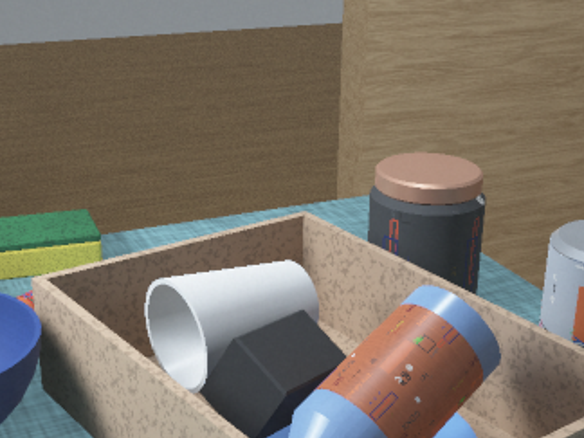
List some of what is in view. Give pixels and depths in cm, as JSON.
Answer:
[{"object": "cup", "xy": [220, 314], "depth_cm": 57.4}, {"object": "block", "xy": [271, 374], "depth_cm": 54.7}, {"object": "jar", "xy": [429, 213], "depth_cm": 72.0}]

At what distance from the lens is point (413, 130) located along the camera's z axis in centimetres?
182.3

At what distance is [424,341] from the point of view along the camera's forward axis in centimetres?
51.6

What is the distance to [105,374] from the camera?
1.875 feet

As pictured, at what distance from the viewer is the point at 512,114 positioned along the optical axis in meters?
1.91

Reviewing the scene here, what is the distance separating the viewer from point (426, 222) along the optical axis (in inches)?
28.40

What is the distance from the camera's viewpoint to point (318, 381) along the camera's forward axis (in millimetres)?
566

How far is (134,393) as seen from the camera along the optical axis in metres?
0.55
